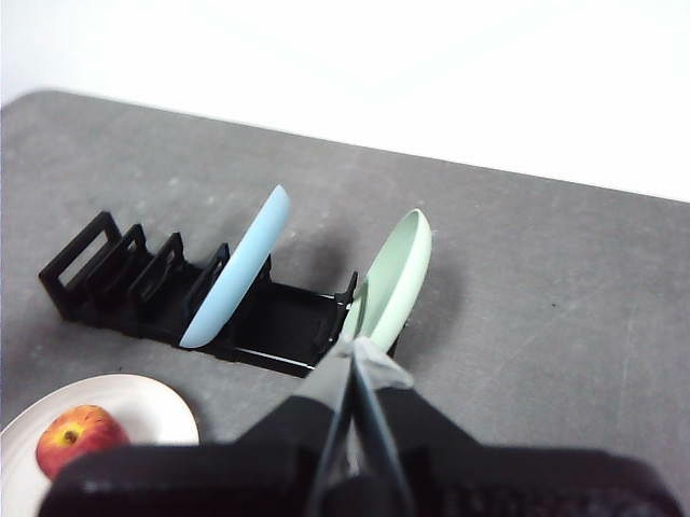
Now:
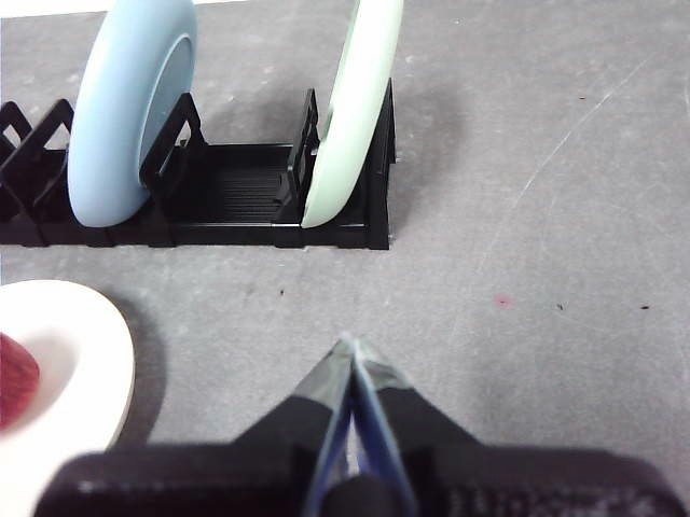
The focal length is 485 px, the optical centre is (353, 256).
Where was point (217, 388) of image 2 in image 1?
hidden
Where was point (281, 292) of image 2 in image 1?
hidden
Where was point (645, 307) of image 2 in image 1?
hidden
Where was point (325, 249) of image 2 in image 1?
hidden
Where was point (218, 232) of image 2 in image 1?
[268, 360]
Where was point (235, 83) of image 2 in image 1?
[298, 221]
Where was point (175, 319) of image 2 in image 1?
[226, 424]
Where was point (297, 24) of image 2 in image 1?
[353, 174]
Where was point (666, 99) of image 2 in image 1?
[615, 322]
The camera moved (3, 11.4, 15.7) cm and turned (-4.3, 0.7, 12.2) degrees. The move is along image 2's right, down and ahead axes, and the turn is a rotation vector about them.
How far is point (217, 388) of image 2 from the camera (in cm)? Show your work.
In image 1: hidden, so can't triangulate
Depth by eye ~ 32.0 cm
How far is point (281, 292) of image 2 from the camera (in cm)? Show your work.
In image 1: hidden, so can't triangulate
Depth by eye ~ 36.5 cm
